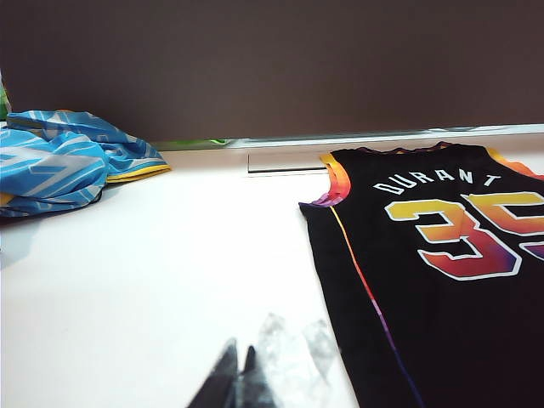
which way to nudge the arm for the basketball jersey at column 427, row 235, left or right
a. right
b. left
a.
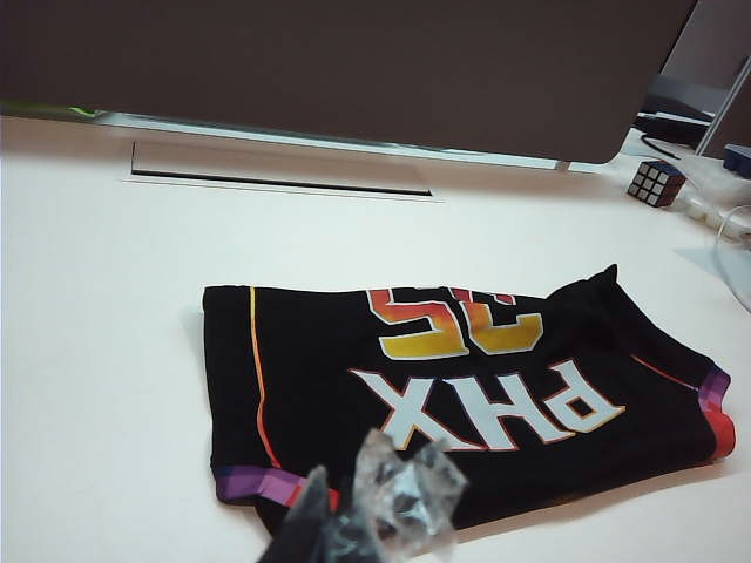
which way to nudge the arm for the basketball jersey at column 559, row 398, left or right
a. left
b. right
b.
